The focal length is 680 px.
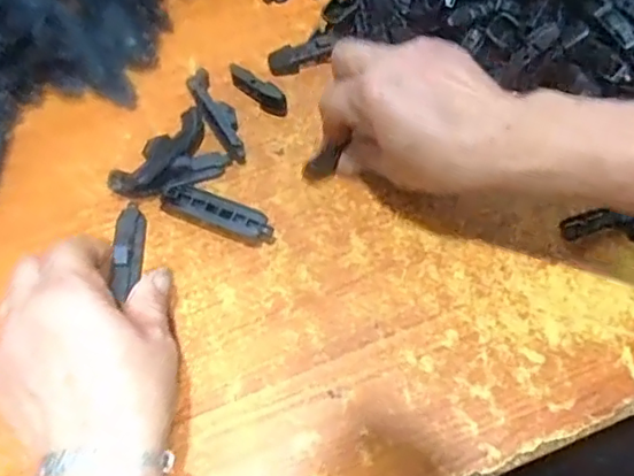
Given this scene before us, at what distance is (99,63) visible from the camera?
0.460m

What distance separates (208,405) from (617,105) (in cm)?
26.2

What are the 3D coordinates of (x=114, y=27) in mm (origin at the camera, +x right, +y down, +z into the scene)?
(-139, -145, 466)

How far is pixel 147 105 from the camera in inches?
18.40

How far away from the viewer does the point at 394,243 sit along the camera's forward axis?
0.415 metres

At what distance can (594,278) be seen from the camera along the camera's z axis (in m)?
0.400

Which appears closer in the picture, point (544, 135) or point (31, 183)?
point (544, 135)

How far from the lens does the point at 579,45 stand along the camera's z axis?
1.418 ft

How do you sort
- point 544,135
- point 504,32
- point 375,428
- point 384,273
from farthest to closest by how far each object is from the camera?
point 504,32 > point 384,273 > point 375,428 > point 544,135

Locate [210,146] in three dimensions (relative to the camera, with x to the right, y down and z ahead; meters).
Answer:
(-0.071, -0.061, 0.453)

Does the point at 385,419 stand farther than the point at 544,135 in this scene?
Yes

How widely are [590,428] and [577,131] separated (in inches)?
6.23

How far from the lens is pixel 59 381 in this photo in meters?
0.291

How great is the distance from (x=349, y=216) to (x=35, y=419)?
213 millimetres

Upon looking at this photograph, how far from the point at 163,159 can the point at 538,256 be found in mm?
238

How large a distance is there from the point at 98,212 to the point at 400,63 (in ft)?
0.690

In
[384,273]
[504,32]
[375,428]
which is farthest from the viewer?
[504,32]

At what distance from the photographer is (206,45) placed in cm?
49.4

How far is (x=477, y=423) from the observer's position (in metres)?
0.363

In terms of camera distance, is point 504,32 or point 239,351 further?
point 504,32

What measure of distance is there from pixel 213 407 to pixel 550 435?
182 millimetres

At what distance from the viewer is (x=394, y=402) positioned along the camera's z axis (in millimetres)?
367

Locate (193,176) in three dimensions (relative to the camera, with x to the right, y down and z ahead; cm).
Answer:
(-7.9, -3.9, 43.2)
